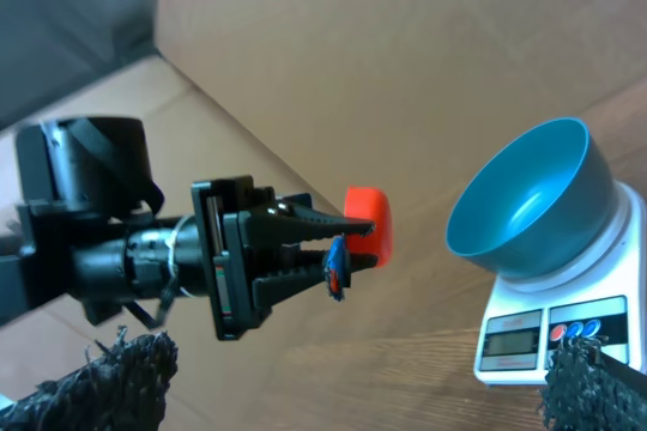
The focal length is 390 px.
**Suppose the blue bowl at [551, 219] gets flicked horizontally so it crosses the whole picture before leaving. Does it go right or left? Return JSON.**
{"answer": "left"}

**Which side of the white scale at [582, 301] would you tap to send it away from the middle of the picture, right or left? Return JSON.**
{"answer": "left"}

